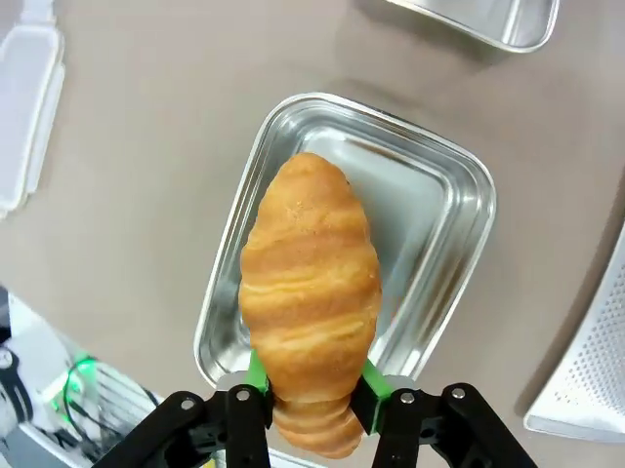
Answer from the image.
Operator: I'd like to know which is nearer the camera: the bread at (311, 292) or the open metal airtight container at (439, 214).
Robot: bread
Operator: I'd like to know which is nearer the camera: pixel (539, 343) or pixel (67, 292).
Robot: pixel (539, 343)
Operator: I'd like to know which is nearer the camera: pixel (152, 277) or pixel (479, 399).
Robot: pixel (479, 399)
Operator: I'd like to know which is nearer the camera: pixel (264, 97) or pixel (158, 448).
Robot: pixel (158, 448)
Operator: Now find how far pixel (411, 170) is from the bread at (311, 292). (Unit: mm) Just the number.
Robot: 133
